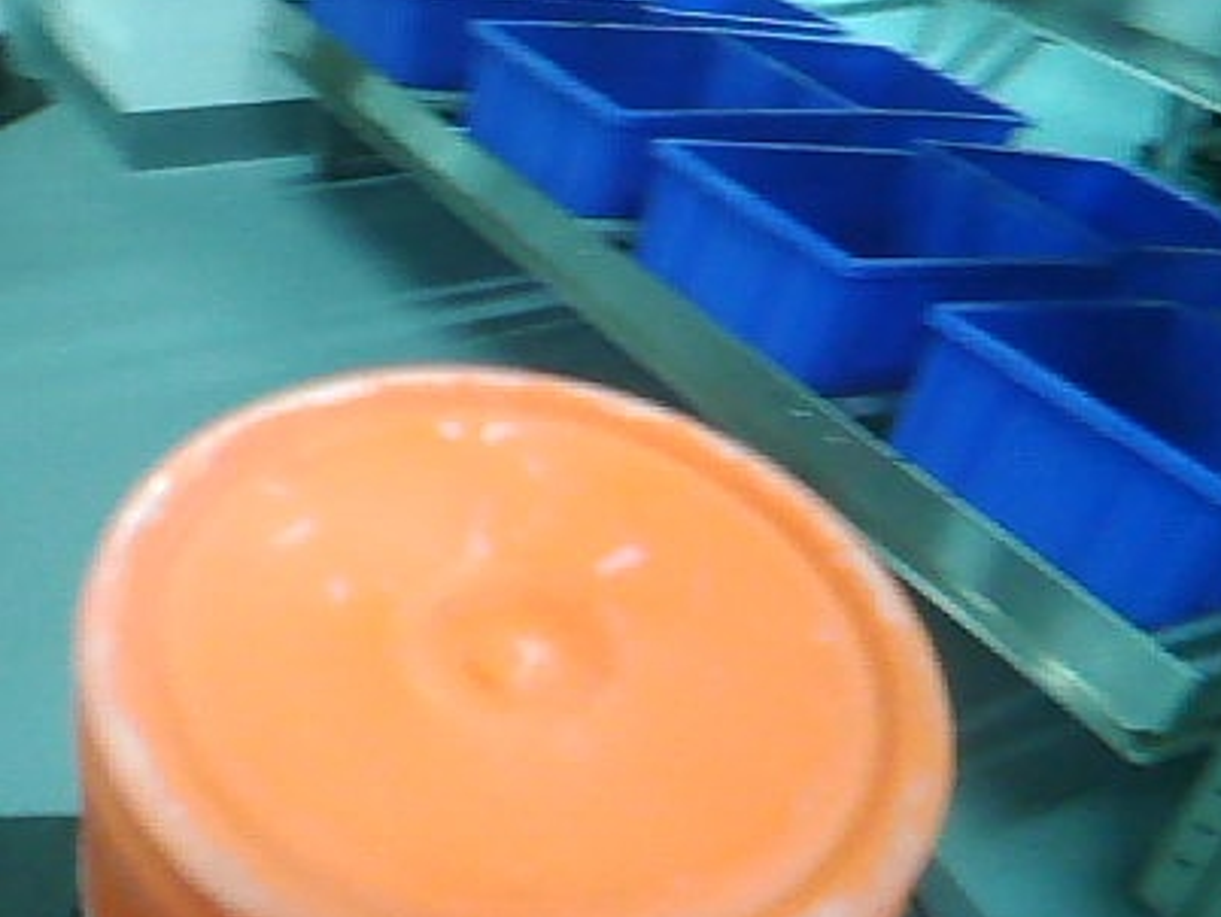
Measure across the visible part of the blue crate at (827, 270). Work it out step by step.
True size ≈ 54.2 cm
Opposite edges: (641, 264), (1109, 280)
Size in pixels = √((1109 - 641)² + (280 - 264)²) = 468 px
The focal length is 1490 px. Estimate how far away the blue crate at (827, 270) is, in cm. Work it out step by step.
Depth = focal length × true size / size in pixels = 1490 × 54.2 / 468 = 172.6 cm
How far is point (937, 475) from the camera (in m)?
1.51
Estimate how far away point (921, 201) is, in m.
2.00
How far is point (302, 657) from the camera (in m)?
0.09
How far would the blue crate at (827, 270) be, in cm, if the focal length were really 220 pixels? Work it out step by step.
Depth = focal length × true size / size in pixels = 220 × 54.2 / 468 = 25.5 cm
